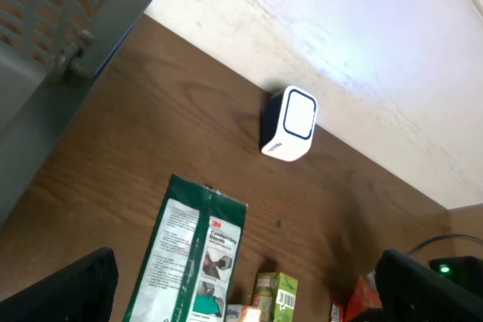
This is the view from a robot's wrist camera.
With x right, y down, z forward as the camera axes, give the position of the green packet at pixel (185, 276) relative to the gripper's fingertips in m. (-0.078, 0.121, 0.294)
